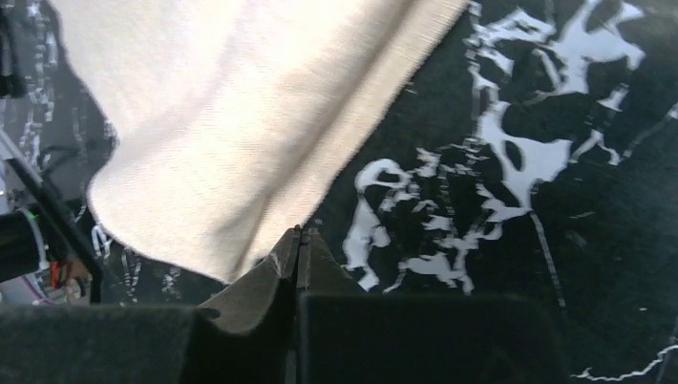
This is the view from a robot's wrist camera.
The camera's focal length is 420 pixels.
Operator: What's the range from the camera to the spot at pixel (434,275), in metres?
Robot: approximately 0.154 metres
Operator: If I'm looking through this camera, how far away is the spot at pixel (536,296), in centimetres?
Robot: approximately 13.4 centimetres
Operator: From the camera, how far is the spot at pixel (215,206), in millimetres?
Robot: approximately 167 millimetres
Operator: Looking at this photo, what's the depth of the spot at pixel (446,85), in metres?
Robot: approximately 0.136 metres
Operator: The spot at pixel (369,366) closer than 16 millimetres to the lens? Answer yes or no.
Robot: no
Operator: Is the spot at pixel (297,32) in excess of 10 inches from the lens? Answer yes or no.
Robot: no
